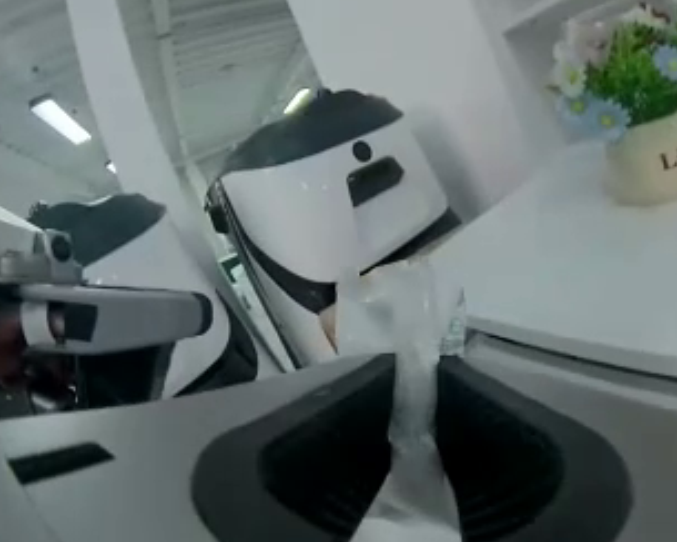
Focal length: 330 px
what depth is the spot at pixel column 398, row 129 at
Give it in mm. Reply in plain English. About 825 mm.
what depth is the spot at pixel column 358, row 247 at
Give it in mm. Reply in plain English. About 784 mm.
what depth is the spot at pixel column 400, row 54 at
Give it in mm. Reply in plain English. About 925 mm.
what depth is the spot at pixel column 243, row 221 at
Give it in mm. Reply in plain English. About 889 mm.
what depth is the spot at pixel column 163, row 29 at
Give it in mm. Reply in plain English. About 2164 mm.
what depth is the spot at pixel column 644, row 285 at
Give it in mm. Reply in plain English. About 162 mm.
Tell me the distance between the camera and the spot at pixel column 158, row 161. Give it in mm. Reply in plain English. Its depth is about 1292 mm.
